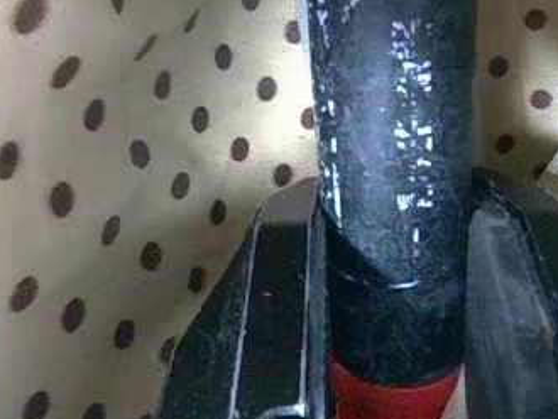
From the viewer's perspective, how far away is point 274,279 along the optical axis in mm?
74

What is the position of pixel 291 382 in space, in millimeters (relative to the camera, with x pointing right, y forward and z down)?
(1, 64, 16)

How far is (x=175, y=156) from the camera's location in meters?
0.11

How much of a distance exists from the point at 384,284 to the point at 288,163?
1.43 inches

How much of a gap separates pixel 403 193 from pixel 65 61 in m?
0.04

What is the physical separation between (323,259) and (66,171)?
0.107 ft

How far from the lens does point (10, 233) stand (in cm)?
7.6

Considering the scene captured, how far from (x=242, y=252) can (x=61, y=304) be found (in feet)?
0.08

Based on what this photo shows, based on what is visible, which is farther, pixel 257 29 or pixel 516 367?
pixel 257 29

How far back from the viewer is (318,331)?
0.07 metres

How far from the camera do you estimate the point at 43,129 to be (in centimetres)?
7.6

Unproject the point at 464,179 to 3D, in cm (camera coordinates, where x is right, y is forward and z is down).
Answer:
(2.3, 8.2, -0.4)

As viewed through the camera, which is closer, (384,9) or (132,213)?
(384,9)

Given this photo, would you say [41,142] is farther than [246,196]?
No

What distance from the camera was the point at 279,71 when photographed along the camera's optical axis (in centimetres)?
11.1

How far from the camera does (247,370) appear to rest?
6.6 centimetres

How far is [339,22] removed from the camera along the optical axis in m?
0.07

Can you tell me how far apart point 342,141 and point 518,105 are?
0.05m

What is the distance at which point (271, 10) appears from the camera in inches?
4.23

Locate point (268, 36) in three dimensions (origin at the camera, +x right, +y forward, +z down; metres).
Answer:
(-0.002, 0.109, -0.029)

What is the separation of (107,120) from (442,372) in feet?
0.18
